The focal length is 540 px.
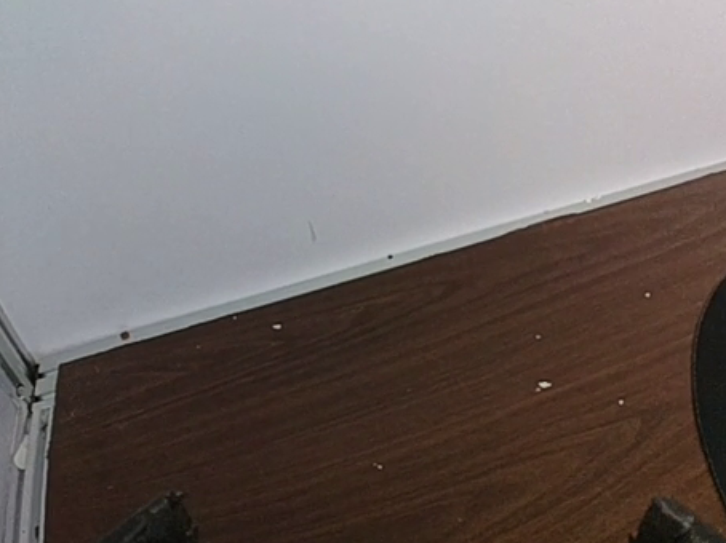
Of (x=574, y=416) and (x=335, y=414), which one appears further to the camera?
(x=335, y=414)

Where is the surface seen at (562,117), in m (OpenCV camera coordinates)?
(0.191, -0.149, 0.481)

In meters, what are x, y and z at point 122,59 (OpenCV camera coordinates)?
(-0.176, -0.151, 0.344)

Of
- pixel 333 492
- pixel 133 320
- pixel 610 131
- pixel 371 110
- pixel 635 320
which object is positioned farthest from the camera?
pixel 610 131

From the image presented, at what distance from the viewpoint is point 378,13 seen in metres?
0.381

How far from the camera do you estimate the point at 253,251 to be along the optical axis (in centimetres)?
46.7

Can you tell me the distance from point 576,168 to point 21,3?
1.710 feet

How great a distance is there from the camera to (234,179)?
0.424m

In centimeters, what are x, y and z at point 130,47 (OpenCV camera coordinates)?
(-17.0, -15.9, 34.1)

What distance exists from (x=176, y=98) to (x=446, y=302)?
26.7cm

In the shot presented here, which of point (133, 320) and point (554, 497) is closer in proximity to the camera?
point (554, 497)

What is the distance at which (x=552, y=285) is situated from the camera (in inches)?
17.08

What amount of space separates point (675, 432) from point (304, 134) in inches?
13.84

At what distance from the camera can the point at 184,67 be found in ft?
1.189

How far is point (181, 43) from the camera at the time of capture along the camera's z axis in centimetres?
35.1

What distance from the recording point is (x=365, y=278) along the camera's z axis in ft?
1.550

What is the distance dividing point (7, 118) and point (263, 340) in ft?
0.880

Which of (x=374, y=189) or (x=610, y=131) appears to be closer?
(x=374, y=189)

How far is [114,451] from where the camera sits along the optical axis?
1.138 feet

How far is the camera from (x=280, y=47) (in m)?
0.375

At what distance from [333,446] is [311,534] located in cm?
6.4

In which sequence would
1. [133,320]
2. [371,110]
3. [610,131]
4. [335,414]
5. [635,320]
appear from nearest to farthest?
1. [335,414]
2. [635,320]
3. [371,110]
4. [133,320]
5. [610,131]

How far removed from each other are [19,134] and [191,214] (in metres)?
0.157
